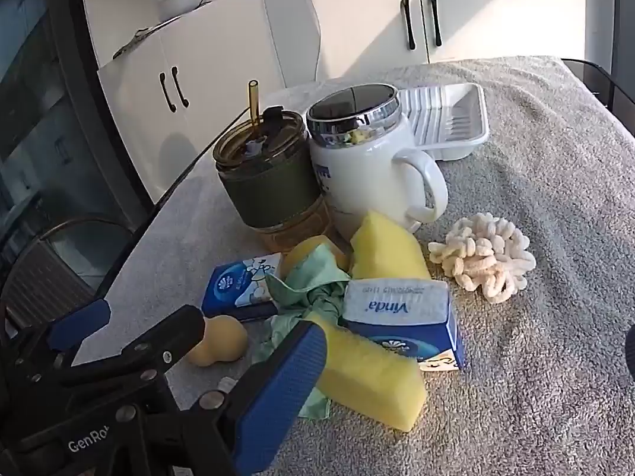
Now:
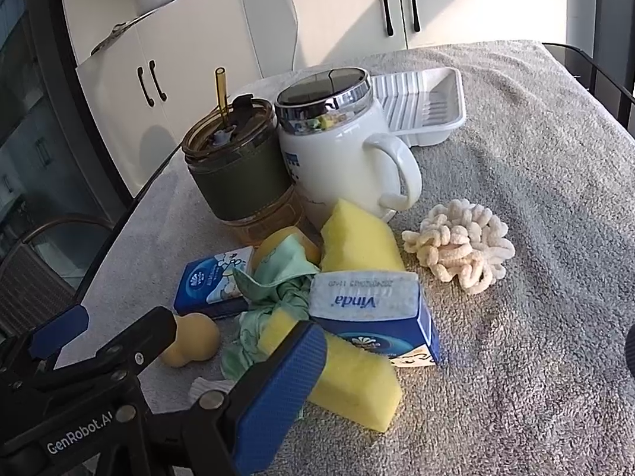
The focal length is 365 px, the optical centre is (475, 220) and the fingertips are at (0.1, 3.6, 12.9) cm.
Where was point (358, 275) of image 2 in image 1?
[391, 282]
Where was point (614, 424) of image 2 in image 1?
[626, 428]
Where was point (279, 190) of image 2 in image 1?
[308, 199]
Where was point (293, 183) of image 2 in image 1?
[323, 193]
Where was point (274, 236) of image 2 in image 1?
[305, 244]
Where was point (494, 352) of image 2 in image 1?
[514, 358]
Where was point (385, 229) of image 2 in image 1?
[412, 240]
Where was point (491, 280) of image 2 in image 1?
[513, 290]
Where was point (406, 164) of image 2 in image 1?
[433, 179]
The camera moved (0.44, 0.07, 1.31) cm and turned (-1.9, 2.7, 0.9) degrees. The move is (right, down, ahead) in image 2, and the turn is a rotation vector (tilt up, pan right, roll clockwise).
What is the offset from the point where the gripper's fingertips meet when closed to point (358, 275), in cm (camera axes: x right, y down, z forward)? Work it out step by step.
Same point in image 1: (391, 282)
Lens distortion: too large to triangulate
Depth ~ 16.3 cm
Right of the camera ~ -5.4 cm
Down from the camera ~ 2.6 cm
Offset = (right, down, depth) - fingertips = (-5.4, 2.6, 16.3) - (0.1, 3.6, 12.9) = (-5.5, -1.0, 3.4) cm
Would closing now pinch that exact spot? no
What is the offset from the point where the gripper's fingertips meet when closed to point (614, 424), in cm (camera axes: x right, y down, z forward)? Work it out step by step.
Same point in image 1: (626, 428)
Lens distortion: too large to triangulate
Depth ~ 16.7 cm
Right of the camera ~ 7.7 cm
Down from the camera ~ 11.2 cm
Offset = (right, down, depth) - fingertips = (7.7, 11.2, 16.7) - (0.1, 3.6, 12.9) = (7.6, 7.6, 3.8) cm
Would closing now pinch that exact spot? no
